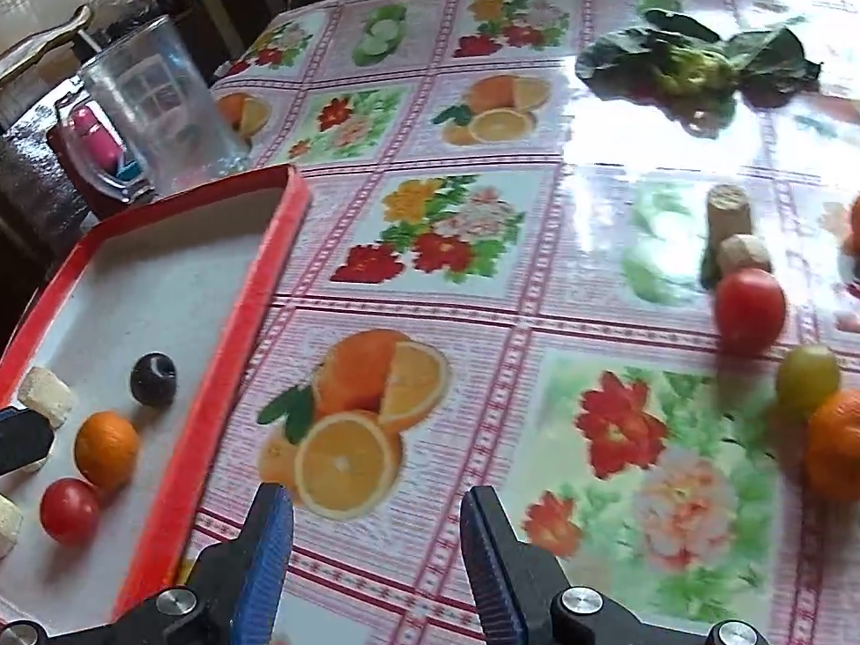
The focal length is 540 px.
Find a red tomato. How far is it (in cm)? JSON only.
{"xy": [68, 508], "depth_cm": 21.2}
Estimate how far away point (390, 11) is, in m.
0.44
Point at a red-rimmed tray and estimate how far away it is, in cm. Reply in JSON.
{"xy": [282, 247], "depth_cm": 29.6}
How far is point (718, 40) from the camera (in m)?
0.28
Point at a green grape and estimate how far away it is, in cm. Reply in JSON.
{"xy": [808, 373], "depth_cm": 13.9}
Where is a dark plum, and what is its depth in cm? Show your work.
Pixel: (154, 379)
Opposite edges: (153, 352), (153, 409)
Apparent size = 409 - 352 = 57 px
True size ≈ 2.9 cm
Distance from the camera = focal length × true size / apparent size = 540 × 2.9 / 57 = 27.5 cm
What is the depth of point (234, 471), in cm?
22.7
